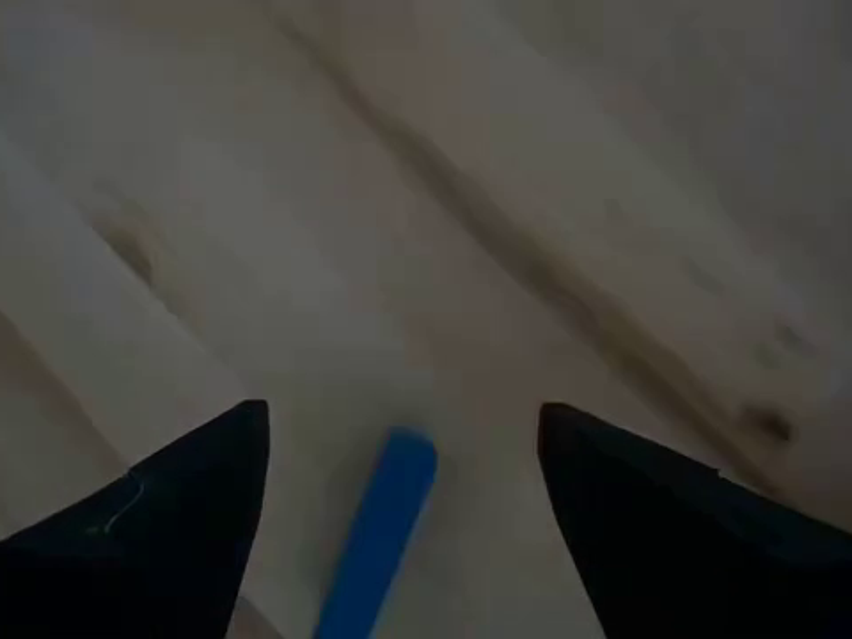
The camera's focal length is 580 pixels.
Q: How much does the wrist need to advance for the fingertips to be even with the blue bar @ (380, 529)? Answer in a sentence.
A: The blue bar @ (380, 529) lies ahead of the gripper tips, along the gripper axis, by 4.4 centimetres.
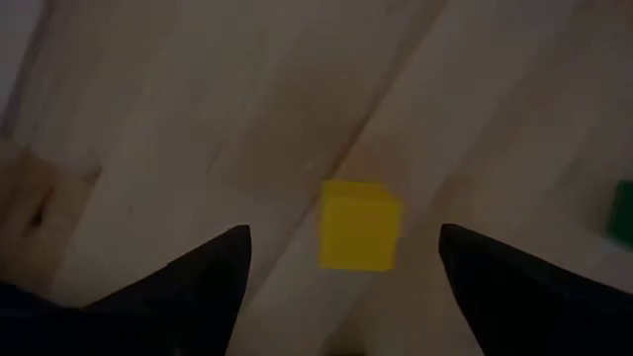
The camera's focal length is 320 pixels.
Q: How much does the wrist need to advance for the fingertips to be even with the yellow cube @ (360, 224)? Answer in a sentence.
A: The yellow cube @ (360, 224) lies ahead of the gripper tips, along the gripper axis, by 1.1 centimetres.
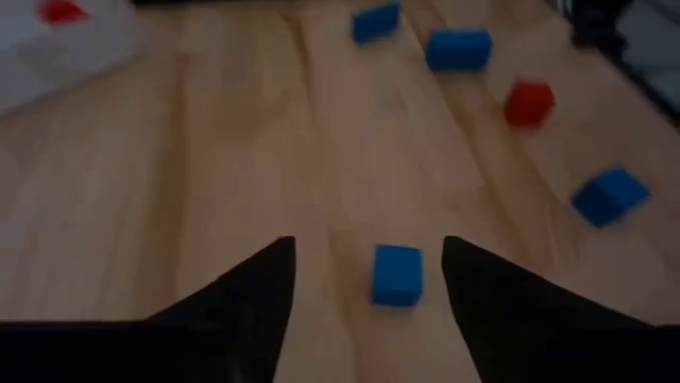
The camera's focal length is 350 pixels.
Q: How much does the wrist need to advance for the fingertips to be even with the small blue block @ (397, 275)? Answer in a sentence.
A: The small blue block @ (397, 275) lies ahead of the gripper tips, along the gripper axis, by 8.3 centimetres.
